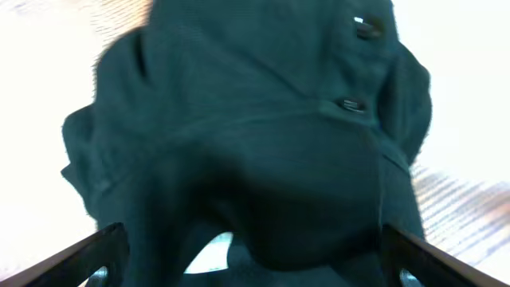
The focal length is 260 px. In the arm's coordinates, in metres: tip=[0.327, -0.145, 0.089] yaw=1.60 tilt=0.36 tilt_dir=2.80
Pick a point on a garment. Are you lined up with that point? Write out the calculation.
Garment: at (247, 134)
Going straight down, the gripper lands at: (248, 218)
Gap right in the picture ≈ -0.001 m
Gap up in the picture ≈ 0.036 m
Picture right, in the arm's axes = (cos(yaw), sin(yaw)) = (cos(1.60), sin(1.60)) = (-0.029, 1.000)
Picture up, in the arm's axes = (-sin(yaw), cos(yaw)) = (-1.000, -0.029)
Move = gap right × picture right + gap up × picture up = -0.001 × (-0.029, 1.000) + 0.036 × (-1.000, -0.029) = (-0.036, -0.002) m
Target = tip + move = (0.327, -0.145) + (-0.036, -0.002) = (0.291, -0.147) m
Length of the move = √((-0.036)² + (-0.002)²) = 0.036 m
Lined up (within 0.02 m)? 0.036 ≥ 0.02, so no
